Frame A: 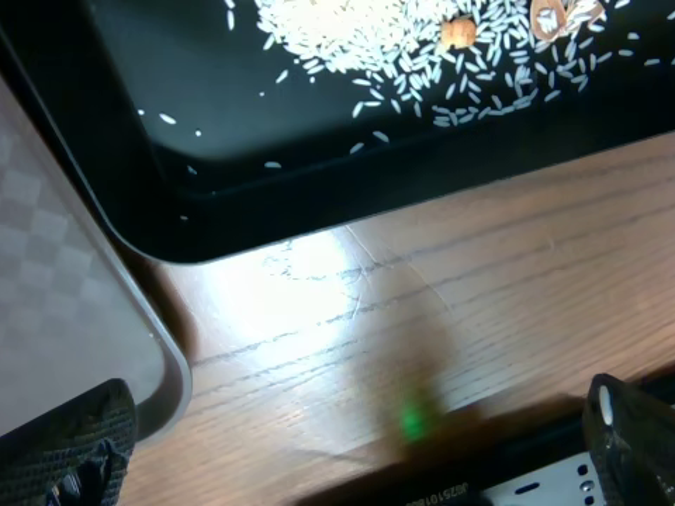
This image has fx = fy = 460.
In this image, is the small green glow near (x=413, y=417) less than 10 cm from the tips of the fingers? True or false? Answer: false
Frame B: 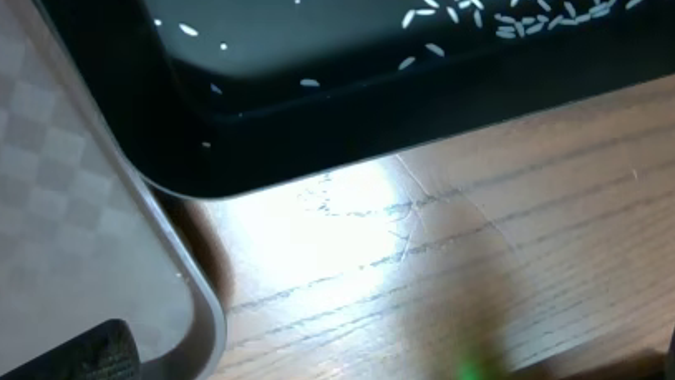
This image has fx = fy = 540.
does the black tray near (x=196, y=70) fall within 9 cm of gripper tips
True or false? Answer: false
